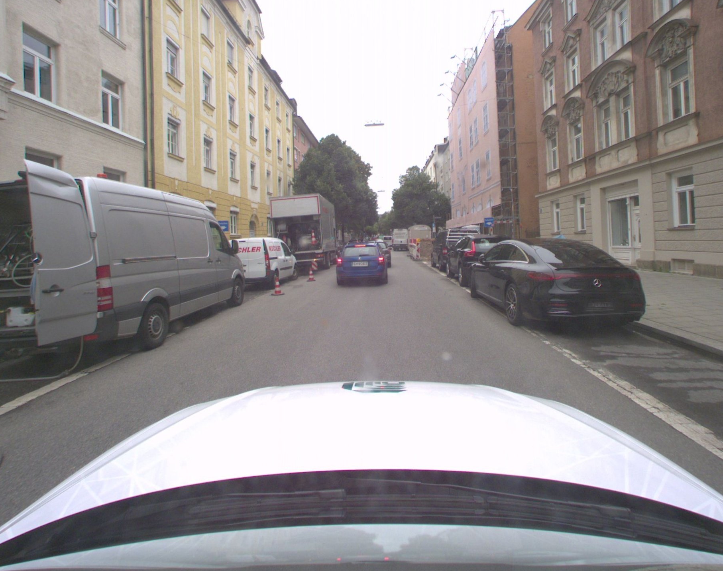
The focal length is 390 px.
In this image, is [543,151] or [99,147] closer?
[99,147]

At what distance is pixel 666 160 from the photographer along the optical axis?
39.0 feet

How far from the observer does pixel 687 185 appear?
37.8 feet

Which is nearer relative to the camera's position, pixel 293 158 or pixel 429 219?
pixel 293 158

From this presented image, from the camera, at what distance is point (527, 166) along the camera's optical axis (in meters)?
25.2

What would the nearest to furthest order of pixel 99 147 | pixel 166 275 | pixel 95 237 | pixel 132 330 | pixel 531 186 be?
1. pixel 95 237
2. pixel 132 330
3. pixel 166 275
4. pixel 99 147
5. pixel 531 186

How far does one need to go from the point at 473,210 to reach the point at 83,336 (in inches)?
1284

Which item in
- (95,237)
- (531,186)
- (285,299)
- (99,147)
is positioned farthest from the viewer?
(531,186)

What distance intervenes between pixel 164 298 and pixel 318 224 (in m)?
15.3

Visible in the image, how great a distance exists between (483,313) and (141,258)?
6.17 meters

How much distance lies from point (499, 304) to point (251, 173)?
86.3ft

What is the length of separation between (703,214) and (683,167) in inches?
63.9

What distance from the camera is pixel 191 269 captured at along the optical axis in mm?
7459

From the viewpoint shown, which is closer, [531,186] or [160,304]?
[160,304]

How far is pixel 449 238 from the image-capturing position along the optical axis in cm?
1727

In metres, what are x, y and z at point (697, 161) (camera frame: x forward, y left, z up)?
(10.75, -9.84, 3.60)

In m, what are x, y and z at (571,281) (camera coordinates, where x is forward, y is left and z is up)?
(5.82, -3.18, 0.08)

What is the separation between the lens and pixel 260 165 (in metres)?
30.7

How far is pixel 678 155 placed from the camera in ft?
37.3

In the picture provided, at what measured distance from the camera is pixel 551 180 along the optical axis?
67.7 feet

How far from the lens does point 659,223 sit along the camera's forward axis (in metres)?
12.7

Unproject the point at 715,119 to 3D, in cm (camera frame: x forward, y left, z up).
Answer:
(998, -979, 453)

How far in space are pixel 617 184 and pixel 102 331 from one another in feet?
55.9
